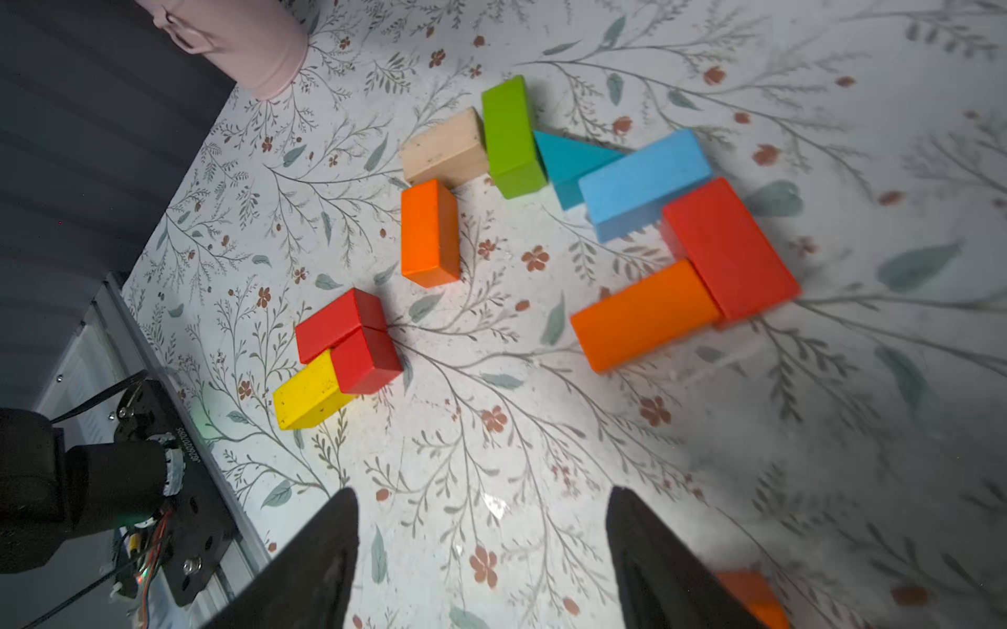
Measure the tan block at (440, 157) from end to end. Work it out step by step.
Real size: about 6.0 cm
Opposite edges: (403, 174), (482, 138)
Size in pixels = sqrt((482 - 403)^2 + (174 - 138)^2) = 87 px
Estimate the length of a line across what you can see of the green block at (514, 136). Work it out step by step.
Real size: about 2.9 cm
Opposite edges: (486, 142), (532, 133)
Size in pixels = sqrt((532 - 486)^2 + (142 - 133)^2) = 47 px
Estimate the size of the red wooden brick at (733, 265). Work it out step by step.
Real size: about 5.9 cm
Opposite edges: (686, 195), (764, 310)
Size in pixels = sqrt((764 - 686)^2 + (310 - 195)^2) = 139 px
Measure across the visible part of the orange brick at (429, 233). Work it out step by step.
Real size: about 3.8 cm
Opposite edges: (402, 233), (458, 233)
Size in pixels = 458 - 402 = 56 px
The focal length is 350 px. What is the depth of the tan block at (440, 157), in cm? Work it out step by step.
Depth = focal length * real size / size in pixels = 350 * 6.0 / 87 = 24.1 cm
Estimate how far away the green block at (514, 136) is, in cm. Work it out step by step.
Depth = focal length * real size / size in pixels = 350 * 2.9 / 47 = 21.6 cm
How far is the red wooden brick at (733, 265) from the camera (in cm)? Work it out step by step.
Depth = focal length * real size / size in pixels = 350 * 5.9 / 139 = 14.9 cm
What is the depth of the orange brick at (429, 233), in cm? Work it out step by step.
Depth = focal length * real size / size in pixels = 350 * 3.8 / 56 = 23.8 cm
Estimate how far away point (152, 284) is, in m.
0.403
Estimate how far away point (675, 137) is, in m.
0.179
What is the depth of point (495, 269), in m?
0.235
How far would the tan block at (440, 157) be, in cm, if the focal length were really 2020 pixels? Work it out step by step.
Depth = focal length * real size / size in pixels = 2020 * 6.0 / 87 = 139.3 cm
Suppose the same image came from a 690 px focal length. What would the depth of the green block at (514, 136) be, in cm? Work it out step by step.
Depth = focal length * real size / size in pixels = 690 * 2.9 / 47 = 42.6 cm
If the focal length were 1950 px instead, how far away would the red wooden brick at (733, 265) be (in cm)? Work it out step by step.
Depth = focal length * real size / size in pixels = 1950 * 5.9 / 139 = 82.8 cm
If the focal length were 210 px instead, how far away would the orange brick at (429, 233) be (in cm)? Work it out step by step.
Depth = focal length * real size / size in pixels = 210 * 3.8 / 56 = 14.2 cm
